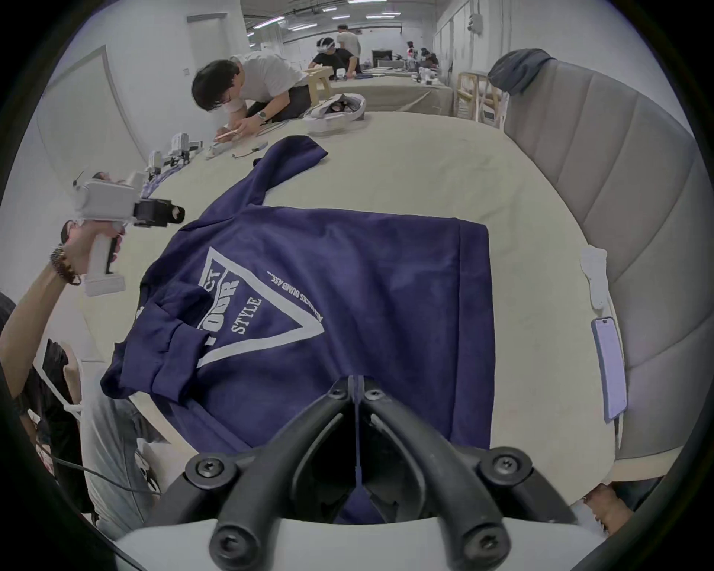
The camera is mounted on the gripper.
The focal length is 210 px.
Along the viewing direction, how far away is the spot at (244, 233)? (Unit: centimetres) Reply in plain English.
The camera sees the spot at (244, 233) at a depth of 31.2 cm.
Note to self: check how much farther the spot at (229, 291) is from the camera than the spot at (453, 419). (Unit: centimetres) Reply in plain English.
Subtracting the depth of the spot at (453, 419) from that of the spot at (229, 291) gives 8.7 cm.
Depth estimate for the spot at (376, 129), please. (Unit: centimetres) Reply in plain English.
In this image, the depth of the spot at (376, 129) is roughly 55.0 cm.
What's the range from the camera to the spot at (519, 326)? (Unit: centimetres) Reply in plain English.
The distance between the lens and the spot at (519, 326) is 20.6 cm.
depth of the spot at (182, 367)
(Unit: centimetres) Reply in plain English.
Measured from the camera, the spot at (182, 367) is 18.6 cm away.
camera to the spot at (409, 402) distance pls
(Unit: centimetres) Reply in plain English.
The scene depth at the spot at (409, 402) is 18.2 cm.
